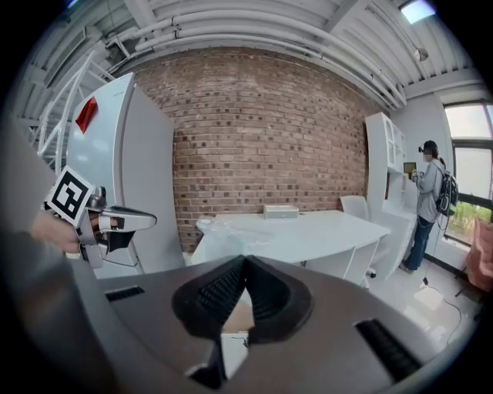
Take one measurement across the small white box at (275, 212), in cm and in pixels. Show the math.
Physical size ~ 26.2 cm
Edges: (263, 212), (298, 212)
Apparent size = 298 - 263 = 35 px
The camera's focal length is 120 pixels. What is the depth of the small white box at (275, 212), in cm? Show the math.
Distance from the camera = focal length * physical size / apparent size = 120 * 26.2 / 35 = 89.8 cm
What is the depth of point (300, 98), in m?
0.874
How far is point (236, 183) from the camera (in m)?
0.938
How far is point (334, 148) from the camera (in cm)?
100.2
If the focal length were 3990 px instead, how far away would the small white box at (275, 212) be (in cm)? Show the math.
Distance from the camera = focal length * physical size / apparent size = 3990 * 26.2 / 35 = 2986.8 cm
